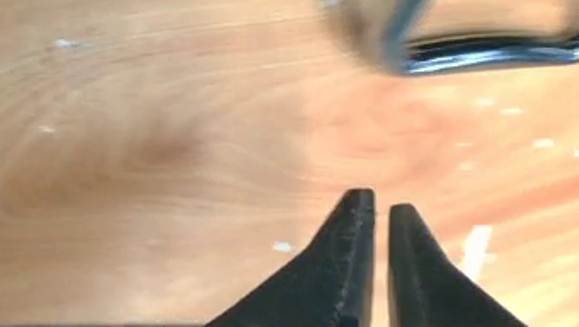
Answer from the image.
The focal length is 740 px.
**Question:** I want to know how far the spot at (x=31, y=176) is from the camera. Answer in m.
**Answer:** approximately 0.164 m

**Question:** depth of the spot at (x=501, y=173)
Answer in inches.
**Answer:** approximately 9.6 in

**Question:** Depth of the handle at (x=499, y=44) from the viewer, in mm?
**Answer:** approximately 228 mm

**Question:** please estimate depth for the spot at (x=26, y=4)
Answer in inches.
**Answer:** approximately 6.2 in

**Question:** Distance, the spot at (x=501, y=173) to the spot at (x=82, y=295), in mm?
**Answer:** approximately 139 mm

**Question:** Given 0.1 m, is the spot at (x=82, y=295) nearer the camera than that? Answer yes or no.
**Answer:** no

